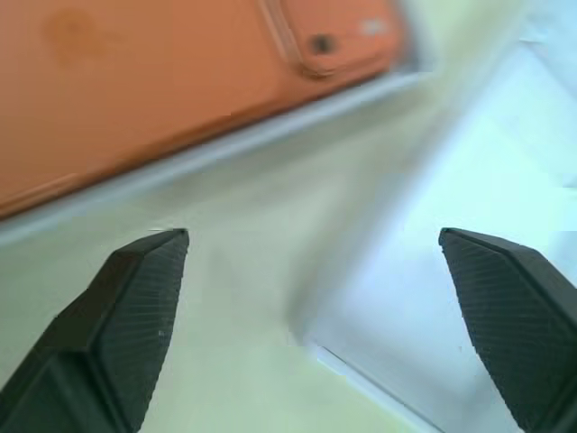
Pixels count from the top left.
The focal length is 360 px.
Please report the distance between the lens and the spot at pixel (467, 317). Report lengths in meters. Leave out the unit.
0.088

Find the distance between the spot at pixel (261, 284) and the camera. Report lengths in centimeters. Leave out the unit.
12.9

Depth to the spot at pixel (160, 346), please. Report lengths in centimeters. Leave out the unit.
7.9

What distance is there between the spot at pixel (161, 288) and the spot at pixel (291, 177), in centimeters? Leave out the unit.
6.8

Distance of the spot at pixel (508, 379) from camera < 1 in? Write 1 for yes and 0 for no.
0

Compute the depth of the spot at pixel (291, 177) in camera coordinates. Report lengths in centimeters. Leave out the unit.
13.3

